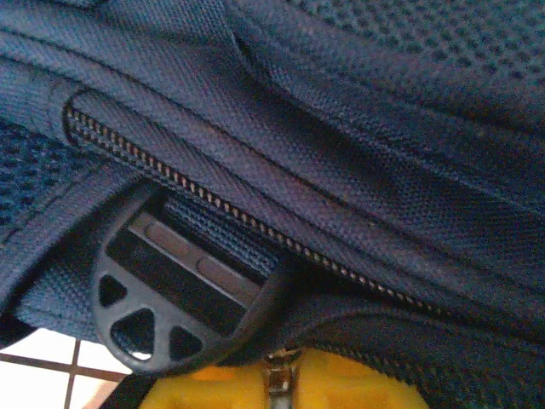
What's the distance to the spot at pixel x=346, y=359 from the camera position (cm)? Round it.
about 7 cm
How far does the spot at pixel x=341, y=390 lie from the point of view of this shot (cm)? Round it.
about 6 cm
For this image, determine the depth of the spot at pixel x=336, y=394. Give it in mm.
about 57 mm
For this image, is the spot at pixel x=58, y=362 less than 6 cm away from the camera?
no
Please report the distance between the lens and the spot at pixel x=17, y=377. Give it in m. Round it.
about 0.16 m
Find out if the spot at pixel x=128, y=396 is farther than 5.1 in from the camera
no
